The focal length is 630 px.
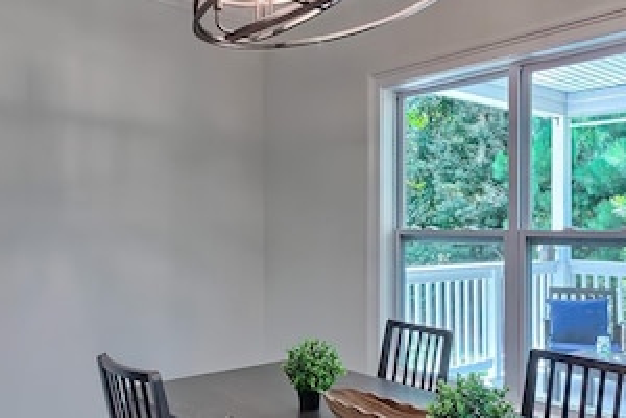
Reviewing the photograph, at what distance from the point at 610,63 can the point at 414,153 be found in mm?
1225

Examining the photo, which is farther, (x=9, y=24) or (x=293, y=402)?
(x=9, y=24)

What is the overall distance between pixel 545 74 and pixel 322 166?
151 centimetres

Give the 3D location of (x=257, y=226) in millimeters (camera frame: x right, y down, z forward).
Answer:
(-351, 132, 4355)

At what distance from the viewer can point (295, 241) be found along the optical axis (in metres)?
4.09

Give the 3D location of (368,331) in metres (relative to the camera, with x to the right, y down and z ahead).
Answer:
(0.32, 0.68, 3.46)

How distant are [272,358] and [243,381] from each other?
1.86 metres

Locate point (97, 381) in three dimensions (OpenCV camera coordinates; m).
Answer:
(-1.21, 1.00, 3.74)

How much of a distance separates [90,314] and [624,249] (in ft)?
9.41

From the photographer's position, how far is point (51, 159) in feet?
12.1

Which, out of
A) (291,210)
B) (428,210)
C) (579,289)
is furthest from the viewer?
(291,210)

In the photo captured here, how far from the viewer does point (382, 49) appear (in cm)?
345

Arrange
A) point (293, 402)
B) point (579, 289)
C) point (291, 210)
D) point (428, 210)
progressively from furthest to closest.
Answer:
point (291, 210) > point (428, 210) > point (579, 289) > point (293, 402)

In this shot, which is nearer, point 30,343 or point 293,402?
point 293,402

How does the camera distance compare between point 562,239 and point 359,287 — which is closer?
point 562,239

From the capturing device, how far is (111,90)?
387 cm

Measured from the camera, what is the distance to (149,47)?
4021 mm

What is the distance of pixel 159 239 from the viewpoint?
3.99m

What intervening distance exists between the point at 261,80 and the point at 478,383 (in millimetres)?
3245

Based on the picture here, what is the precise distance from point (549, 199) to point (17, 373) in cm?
287

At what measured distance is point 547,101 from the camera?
2778 millimetres

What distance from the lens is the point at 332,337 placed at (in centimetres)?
372

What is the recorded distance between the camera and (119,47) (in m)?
3.92
